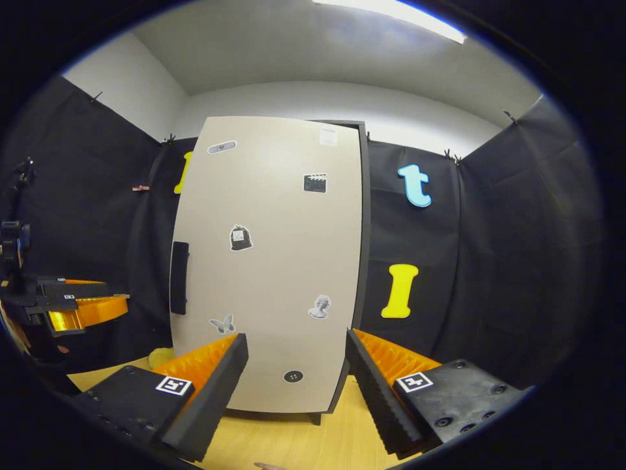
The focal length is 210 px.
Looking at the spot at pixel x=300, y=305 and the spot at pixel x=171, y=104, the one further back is the spot at pixel x=171, y=104.
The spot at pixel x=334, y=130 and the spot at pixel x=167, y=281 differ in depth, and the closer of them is the spot at pixel x=334, y=130.
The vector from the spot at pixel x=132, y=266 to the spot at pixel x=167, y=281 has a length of 9.2 inches.
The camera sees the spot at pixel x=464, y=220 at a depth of 31.4 inches.
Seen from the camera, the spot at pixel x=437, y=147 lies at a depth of 36.6 inches.
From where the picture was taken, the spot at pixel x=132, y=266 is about 28.4 inches away.
